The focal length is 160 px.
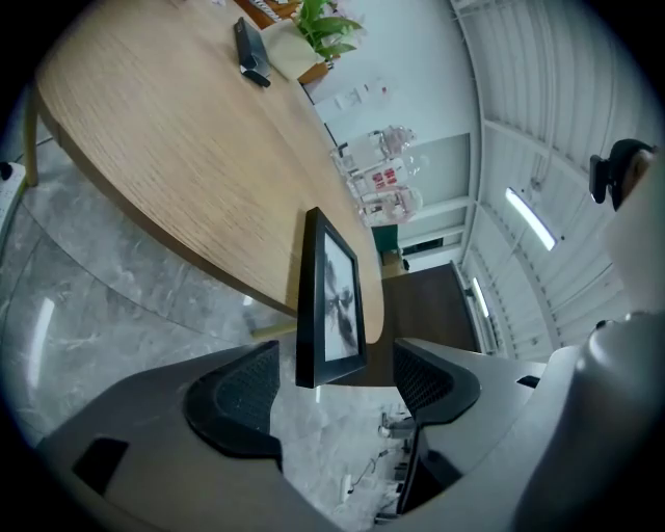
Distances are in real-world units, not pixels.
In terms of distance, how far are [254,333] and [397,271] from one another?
3.48 m

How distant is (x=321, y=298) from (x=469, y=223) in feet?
16.81

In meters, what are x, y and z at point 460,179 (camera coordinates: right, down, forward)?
(2.746, -1.882, 2.695)

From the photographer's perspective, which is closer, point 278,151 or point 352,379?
point 278,151

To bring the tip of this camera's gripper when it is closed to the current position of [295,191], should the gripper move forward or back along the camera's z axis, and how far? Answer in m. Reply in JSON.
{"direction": "forward", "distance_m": 0.040}

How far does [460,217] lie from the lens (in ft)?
11.65

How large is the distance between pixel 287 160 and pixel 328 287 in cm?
14.0

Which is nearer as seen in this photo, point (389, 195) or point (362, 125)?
point (389, 195)

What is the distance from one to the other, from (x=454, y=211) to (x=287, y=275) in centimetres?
471.2

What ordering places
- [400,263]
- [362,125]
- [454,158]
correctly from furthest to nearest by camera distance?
[400,263] → [454,158] → [362,125]

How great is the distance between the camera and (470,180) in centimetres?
261.7

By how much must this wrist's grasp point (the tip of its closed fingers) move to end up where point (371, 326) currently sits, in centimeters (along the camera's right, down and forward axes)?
(5.7, 6.5, 17.0)

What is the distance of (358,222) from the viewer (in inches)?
16.00

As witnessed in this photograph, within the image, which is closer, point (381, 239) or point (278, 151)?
point (278, 151)

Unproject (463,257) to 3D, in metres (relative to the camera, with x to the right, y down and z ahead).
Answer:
(4.324, -0.233, 4.499)

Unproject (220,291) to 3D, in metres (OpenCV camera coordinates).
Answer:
(-0.395, 0.094, 0.462)

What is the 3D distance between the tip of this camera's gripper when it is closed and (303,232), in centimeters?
9.9

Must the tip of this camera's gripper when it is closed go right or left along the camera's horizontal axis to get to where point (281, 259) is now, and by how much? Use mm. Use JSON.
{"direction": "left", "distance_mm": 48}

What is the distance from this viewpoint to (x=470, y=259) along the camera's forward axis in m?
4.09

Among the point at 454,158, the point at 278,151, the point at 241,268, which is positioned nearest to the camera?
the point at 241,268

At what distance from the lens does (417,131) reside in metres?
2.02

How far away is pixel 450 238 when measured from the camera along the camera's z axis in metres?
4.18

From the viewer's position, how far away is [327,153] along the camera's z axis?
1.004ft

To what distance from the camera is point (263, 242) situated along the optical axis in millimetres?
99

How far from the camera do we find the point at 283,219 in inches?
4.81

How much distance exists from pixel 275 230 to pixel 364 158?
0.32 meters

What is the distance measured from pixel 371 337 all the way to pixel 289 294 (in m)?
0.22
